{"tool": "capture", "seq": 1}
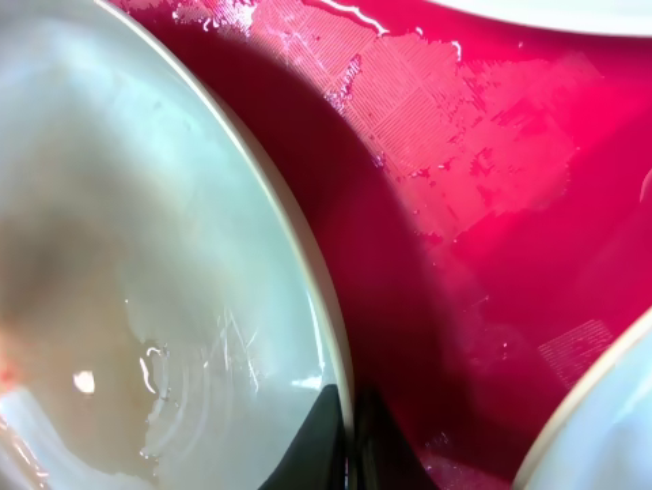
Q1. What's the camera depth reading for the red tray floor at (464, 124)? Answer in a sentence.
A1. It's 0.076 m away.

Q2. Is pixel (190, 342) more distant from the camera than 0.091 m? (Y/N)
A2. Y.

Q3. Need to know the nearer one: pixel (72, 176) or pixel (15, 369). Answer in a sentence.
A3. That's pixel (72, 176).

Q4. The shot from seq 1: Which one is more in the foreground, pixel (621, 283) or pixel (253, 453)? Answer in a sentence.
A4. It looks like pixel (621, 283) is nearer.

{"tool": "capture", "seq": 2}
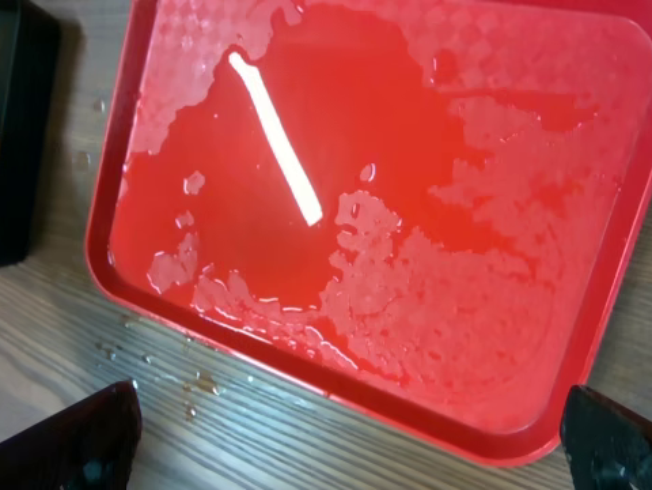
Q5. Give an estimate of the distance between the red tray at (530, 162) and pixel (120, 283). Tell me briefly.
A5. About 0.351 m.

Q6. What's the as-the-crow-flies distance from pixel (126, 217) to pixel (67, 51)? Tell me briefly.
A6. Looks like 0.178 m.

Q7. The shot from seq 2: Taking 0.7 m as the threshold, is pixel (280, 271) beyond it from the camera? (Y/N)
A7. N.

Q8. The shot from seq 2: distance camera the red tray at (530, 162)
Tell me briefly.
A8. 0.271 m or so.

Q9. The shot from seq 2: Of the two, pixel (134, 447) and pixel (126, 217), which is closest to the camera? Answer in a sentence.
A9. Pixel (134, 447) is nearer.

